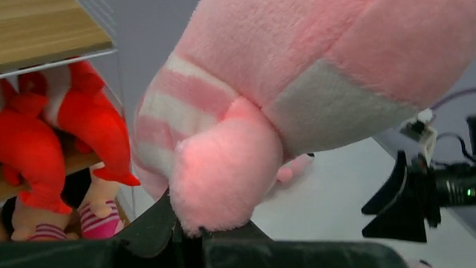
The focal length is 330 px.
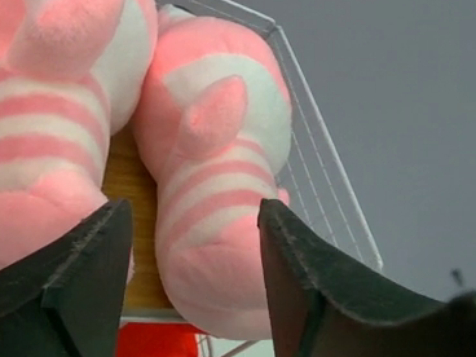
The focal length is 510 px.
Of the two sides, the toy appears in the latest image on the left.
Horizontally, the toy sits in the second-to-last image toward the right.
